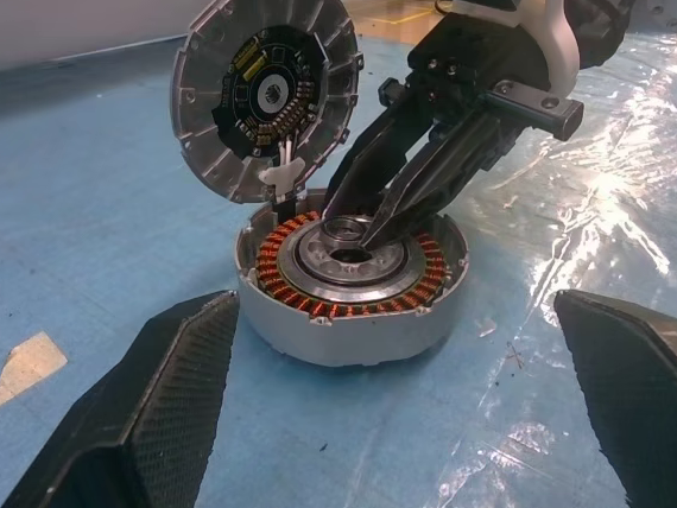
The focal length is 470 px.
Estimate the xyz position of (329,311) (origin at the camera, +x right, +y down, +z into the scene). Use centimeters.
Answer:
(-0.3, 2.0, 16.4)

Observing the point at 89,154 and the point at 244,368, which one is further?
the point at 89,154

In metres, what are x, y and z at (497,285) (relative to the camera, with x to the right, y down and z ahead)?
(0.077, 0.016, 0.226)

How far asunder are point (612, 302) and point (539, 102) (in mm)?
108

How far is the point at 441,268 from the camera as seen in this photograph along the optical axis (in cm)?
17.9

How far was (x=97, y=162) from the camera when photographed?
1.091 ft

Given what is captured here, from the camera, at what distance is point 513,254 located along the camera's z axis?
247 mm

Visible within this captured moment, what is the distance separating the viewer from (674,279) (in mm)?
235

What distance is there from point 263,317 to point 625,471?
0.121 m

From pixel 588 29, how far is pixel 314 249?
14.6 centimetres

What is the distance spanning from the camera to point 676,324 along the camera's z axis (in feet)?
0.242

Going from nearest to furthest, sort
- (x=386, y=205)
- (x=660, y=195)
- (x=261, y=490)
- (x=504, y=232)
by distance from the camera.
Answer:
(x=261, y=490), (x=386, y=205), (x=504, y=232), (x=660, y=195)

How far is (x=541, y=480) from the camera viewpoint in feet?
0.476

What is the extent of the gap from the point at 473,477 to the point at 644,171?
29.0 centimetres

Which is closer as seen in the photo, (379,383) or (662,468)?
(662,468)

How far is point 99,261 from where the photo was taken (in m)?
0.232

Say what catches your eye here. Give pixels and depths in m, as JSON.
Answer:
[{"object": "lid", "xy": [264, 84], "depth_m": 0.183}]

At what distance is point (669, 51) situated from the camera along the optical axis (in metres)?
0.639
